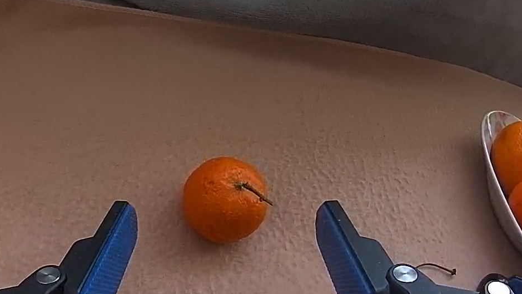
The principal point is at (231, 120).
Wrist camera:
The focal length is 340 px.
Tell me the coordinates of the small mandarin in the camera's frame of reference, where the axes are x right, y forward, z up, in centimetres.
[0.0, 13.2, -3.2]
